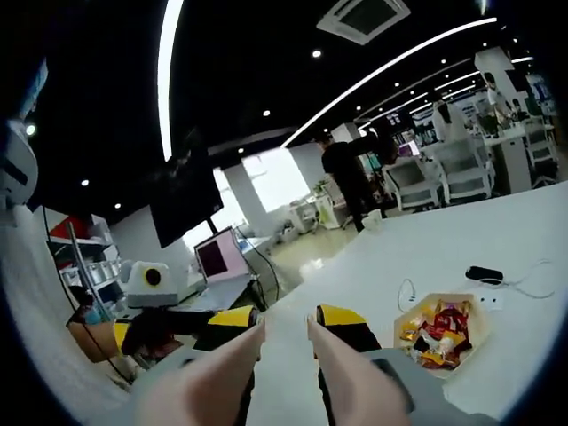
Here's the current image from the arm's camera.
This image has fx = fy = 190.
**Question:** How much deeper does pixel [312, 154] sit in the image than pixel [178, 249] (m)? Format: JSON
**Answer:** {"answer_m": 2.32}

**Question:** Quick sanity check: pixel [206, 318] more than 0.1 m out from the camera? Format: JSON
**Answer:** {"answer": true}

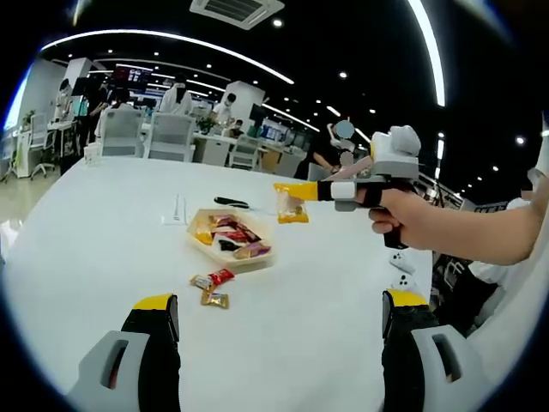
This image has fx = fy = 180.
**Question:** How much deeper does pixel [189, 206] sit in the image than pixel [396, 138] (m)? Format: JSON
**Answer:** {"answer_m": 0.31}

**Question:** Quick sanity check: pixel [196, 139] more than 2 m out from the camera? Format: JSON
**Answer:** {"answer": true}

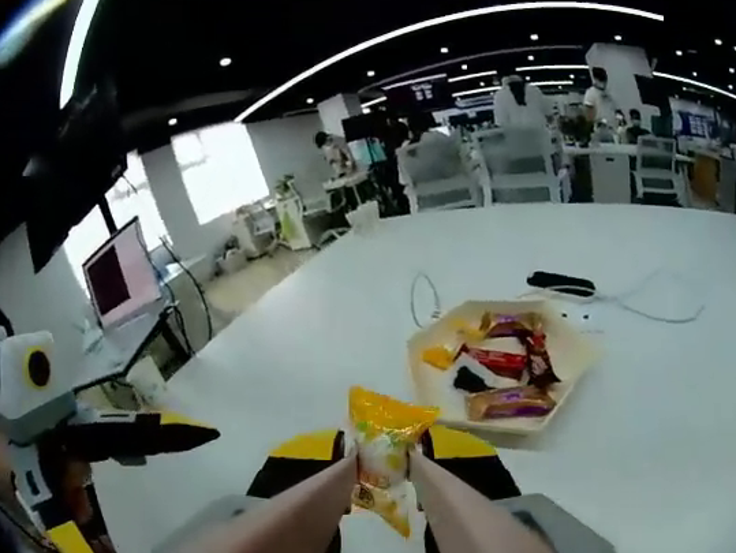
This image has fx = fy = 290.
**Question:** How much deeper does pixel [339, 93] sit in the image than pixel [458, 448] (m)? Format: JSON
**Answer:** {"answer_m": 5.32}

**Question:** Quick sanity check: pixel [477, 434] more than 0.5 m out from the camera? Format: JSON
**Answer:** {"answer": false}

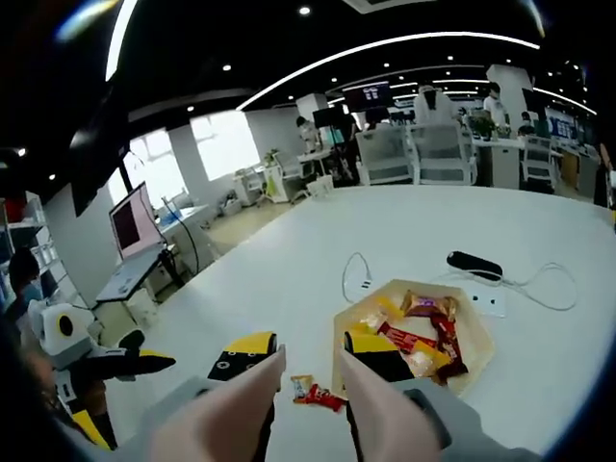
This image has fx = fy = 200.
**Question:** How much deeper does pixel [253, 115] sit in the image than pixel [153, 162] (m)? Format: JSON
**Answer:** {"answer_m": 1.71}

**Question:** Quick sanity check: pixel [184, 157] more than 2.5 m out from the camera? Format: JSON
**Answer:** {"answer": true}

